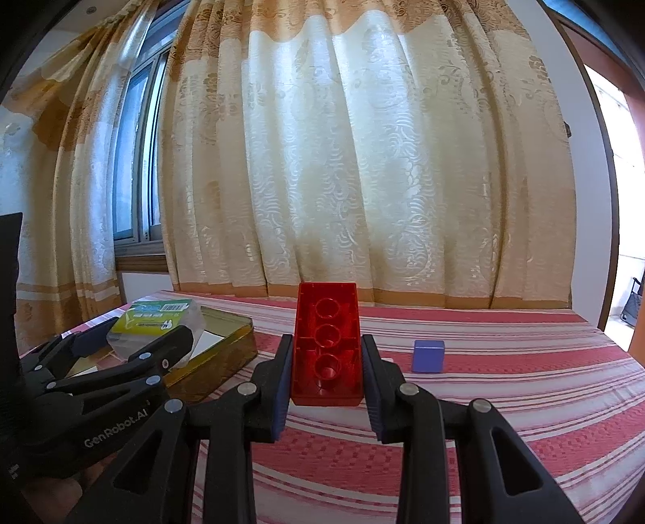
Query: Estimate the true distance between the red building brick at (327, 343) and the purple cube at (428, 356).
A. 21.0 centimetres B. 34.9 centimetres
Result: A. 21.0 centimetres
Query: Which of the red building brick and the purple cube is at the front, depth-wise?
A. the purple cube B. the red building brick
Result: B. the red building brick
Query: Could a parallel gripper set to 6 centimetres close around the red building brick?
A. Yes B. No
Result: A. Yes
